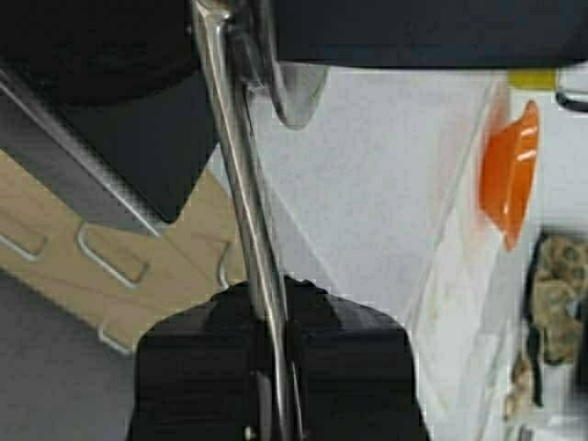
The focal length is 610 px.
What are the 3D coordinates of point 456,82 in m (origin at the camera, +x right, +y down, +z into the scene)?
(0.163, -0.160, 0.610)

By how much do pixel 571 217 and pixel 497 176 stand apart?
2.538 ft

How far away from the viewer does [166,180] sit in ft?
0.818

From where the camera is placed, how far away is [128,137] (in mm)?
225

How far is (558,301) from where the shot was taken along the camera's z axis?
1.387 meters

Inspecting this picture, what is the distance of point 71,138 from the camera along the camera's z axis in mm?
207

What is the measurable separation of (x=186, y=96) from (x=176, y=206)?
4.6 cm

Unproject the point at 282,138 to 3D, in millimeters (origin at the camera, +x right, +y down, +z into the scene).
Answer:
(-6, -56, 333)

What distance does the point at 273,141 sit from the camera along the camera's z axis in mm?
324

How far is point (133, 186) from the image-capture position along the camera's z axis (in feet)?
0.773

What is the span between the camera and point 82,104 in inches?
8.04

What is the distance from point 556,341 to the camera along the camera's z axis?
1.407 m

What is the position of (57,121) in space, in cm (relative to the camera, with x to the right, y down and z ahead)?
(-7.8, -4.0, 20.1)

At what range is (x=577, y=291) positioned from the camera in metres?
1.453

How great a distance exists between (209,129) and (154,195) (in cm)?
4.1

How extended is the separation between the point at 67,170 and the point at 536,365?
135.1 centimetres
